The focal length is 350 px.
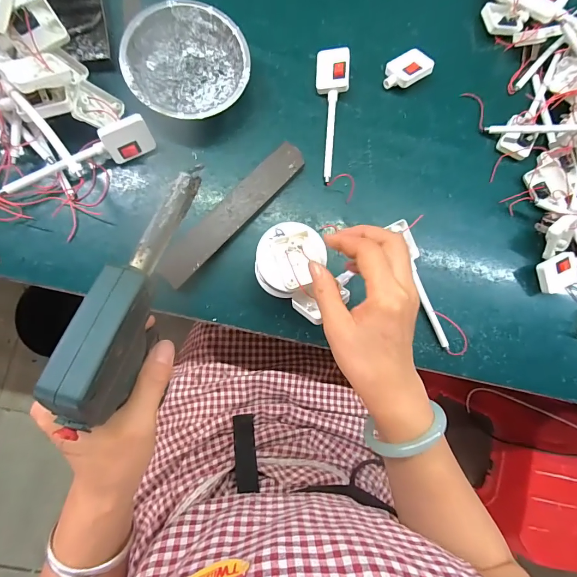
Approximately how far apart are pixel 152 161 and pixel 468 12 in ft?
1.44

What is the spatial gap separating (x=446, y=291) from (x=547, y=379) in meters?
0.16

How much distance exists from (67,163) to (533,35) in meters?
0.54

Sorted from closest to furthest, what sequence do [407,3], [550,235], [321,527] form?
[321,527] < [550,235] < [407,3]

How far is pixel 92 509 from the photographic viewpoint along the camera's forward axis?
0.24 m

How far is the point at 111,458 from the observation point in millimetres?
221

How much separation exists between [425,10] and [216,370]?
0.54 m

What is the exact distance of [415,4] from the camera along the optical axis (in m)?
0.44

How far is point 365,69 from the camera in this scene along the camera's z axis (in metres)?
0.42

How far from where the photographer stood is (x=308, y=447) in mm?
437

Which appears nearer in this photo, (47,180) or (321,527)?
(321,527)

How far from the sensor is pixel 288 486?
0.39 metres

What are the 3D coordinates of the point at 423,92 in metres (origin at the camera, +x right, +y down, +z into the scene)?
(0.167, -0.243, 0.433)

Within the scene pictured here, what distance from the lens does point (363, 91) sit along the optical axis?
42.3 centimetres

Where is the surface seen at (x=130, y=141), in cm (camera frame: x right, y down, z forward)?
(-16.3, -15.1, 35.9)

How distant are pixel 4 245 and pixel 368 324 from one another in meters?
0.38

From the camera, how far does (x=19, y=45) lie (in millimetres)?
319

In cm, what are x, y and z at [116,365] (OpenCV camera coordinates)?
(-9.9, 4.4, 20.1)

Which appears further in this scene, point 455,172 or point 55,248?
point 455,172

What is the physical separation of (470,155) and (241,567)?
0.47 meters

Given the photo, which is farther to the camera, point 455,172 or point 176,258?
point 455,172

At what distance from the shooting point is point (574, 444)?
2.035 feet

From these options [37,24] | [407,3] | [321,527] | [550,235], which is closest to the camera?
[321,527]
